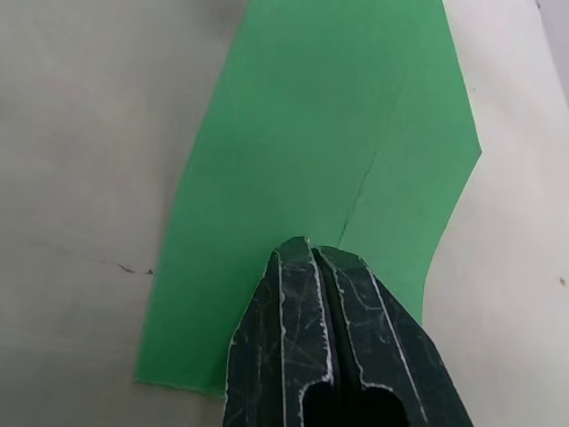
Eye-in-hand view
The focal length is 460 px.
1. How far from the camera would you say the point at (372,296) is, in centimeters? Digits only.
7.6
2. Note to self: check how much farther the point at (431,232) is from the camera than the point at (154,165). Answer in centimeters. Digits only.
3.6
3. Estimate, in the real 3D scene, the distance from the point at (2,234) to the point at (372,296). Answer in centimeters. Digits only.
6.1
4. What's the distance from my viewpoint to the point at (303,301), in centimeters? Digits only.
7.5
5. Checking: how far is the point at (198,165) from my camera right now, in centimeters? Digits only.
9.4
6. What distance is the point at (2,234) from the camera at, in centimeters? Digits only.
7.2
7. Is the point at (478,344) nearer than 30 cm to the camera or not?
Yes
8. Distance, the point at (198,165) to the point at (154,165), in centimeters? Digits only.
0.9
